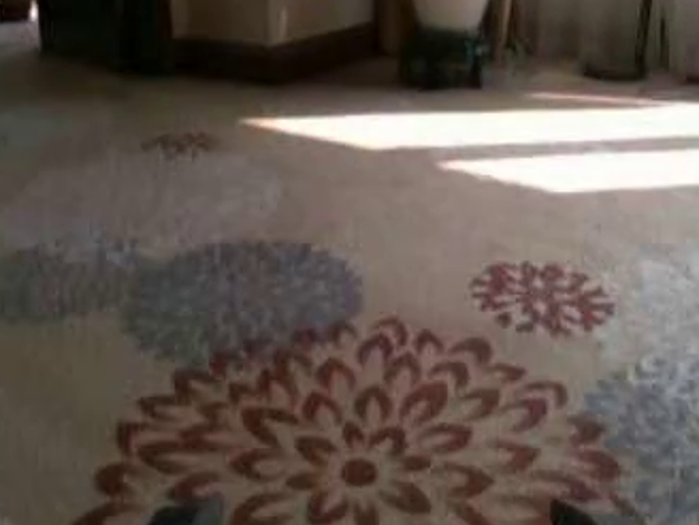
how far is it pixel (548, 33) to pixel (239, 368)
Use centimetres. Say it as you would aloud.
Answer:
Two hundred five centimetres.
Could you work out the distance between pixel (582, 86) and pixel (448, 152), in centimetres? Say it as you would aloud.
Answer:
Eighty-five centimetres.
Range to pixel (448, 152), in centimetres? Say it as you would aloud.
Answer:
One hundred sixty-six centimetres.
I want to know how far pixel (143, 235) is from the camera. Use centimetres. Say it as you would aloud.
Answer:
One hundred twenty-six centimetres.
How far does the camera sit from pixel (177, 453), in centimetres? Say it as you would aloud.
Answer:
Seventy-six centimetres.
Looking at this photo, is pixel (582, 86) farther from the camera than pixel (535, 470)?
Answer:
Yep.
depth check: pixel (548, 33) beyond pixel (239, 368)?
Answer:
Yep.
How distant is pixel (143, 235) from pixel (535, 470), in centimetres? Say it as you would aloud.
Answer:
Eighty centimetres.
